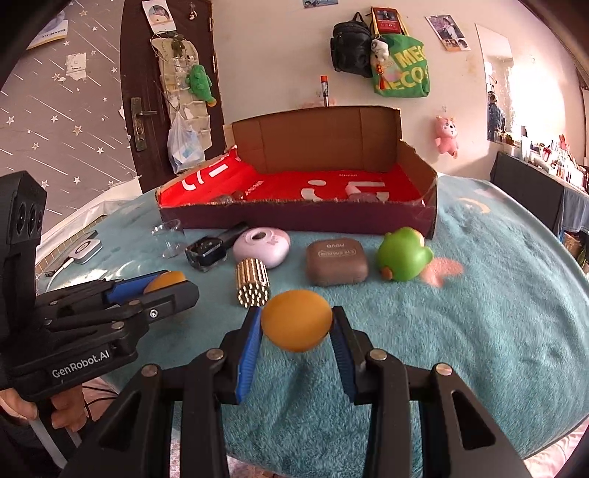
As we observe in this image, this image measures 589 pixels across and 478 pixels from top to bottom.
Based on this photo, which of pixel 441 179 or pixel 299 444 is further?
pixel 441 179

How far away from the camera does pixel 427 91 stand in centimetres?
79.8

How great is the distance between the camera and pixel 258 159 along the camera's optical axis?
18.43 inches

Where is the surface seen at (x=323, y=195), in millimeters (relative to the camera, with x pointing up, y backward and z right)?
(90, -330, 42)

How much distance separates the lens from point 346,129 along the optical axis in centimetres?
38.3

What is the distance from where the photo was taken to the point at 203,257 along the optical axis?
200 mm

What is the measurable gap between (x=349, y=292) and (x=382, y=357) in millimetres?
90

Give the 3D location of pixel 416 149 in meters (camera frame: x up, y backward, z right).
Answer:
(0.635, -1.102, 0.726)

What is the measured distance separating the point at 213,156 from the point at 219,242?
129.5 centimetres

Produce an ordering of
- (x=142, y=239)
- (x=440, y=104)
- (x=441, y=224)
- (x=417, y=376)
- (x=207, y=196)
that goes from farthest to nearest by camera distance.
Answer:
(x=440, y=104), (x=207, y=196), (x=142, y=239), (x=441, y=224), (x=417, y=376)

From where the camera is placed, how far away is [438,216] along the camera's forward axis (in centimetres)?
24.7

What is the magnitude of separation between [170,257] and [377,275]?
0.222 m

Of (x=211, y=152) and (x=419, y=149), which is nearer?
(x=419, y=149)

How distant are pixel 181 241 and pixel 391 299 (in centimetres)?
22.9

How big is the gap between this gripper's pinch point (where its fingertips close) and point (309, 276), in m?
0.050

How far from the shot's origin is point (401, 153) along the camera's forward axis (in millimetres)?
325

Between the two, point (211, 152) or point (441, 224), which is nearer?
point (441, 224)

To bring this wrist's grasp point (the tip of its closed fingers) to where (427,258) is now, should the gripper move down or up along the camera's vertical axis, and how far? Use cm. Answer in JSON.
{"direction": "up", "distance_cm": 3.4}

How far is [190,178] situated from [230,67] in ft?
4.378

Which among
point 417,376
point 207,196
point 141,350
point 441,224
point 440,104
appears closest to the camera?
point 417,376

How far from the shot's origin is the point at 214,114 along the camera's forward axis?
1.162 metres

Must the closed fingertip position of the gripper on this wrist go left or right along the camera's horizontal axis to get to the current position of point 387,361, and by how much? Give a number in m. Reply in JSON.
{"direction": "right", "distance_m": 0.033}

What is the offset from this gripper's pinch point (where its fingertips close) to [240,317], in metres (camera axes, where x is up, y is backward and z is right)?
(-0.008, -0.026, -0.040)

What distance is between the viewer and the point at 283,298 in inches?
4.76

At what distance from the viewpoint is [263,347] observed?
0.432 feet

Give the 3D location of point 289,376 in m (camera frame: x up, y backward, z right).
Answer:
(-0.068, -0.113, -0.003)

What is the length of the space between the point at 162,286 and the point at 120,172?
80.4 centimetres
